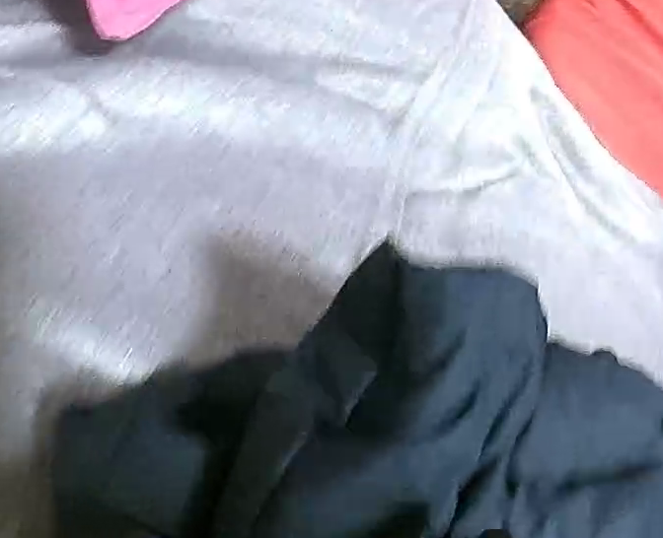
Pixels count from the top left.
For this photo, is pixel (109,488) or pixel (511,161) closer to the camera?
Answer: pixel (109,488)
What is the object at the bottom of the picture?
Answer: A crumpled dark piece of fabric
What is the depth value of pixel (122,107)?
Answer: approximately 24.6cm
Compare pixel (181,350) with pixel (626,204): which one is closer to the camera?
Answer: pixel (181,350)
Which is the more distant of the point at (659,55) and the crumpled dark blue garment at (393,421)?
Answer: the point at (659,55)
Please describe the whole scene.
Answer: A crumpled dark cloth item lies across the lower part of a pale, wrinkled fabric surface. A bit of something pink pokes in at the top left, and something smooth and red-orange fills the top right corner. Bright light and soft shadows fall across the pale fabric.
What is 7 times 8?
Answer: 56
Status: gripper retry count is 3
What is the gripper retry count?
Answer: 3
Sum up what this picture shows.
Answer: A dark, rumpled piece of fabric rests on a light grey cloth surface, with pink and red-orange items partly visible at the top edges.
